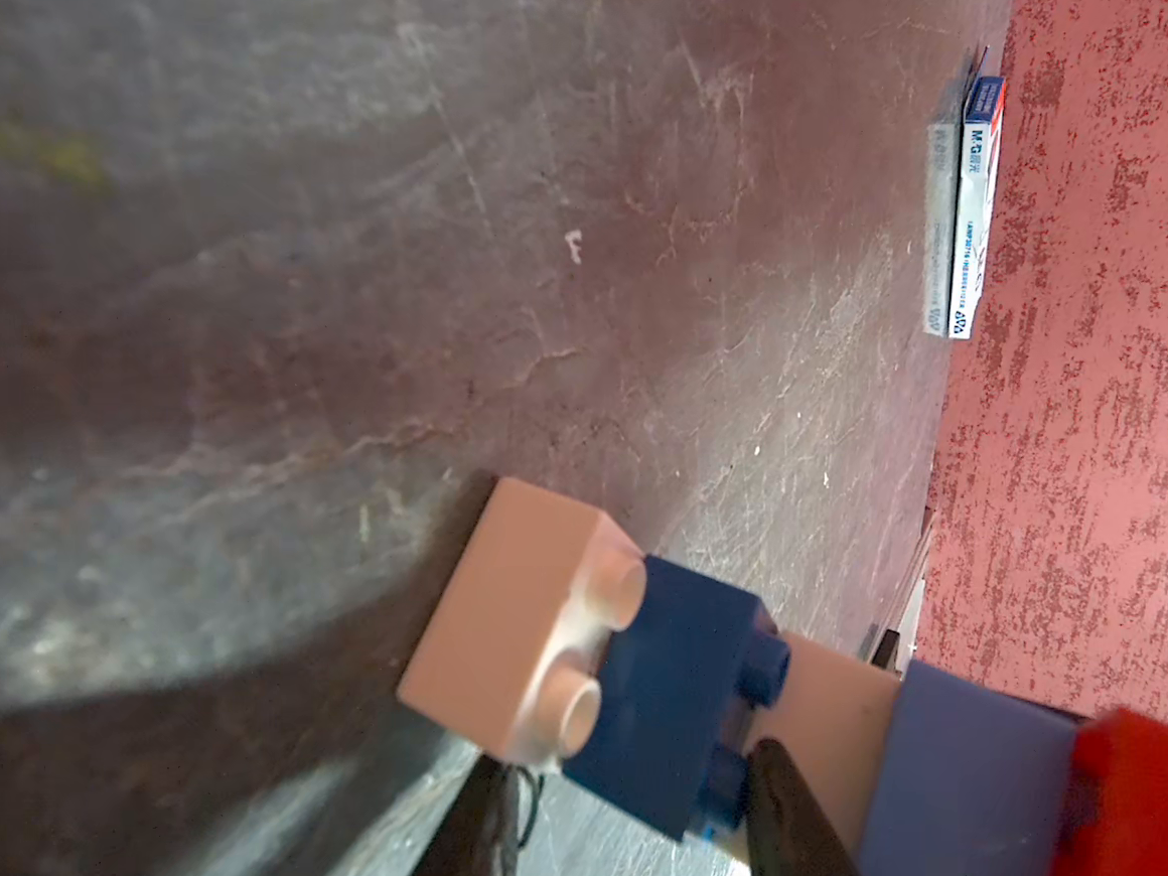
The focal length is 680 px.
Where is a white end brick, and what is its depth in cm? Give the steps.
Location: (506, 629)
Endpoints: (448, 584), (601, 660)
Span in pixels = √((601 − 448)² + (660 − 584)²) = 171 px
Physical span ≈ 2.3 cm
Depth = focal length × physical span ÷ span in pixels = 680 × 2.3 ÷ 171 = 9.1 cm
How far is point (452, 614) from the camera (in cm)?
9.3
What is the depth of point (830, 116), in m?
0.209
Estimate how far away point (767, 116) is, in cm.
16.9
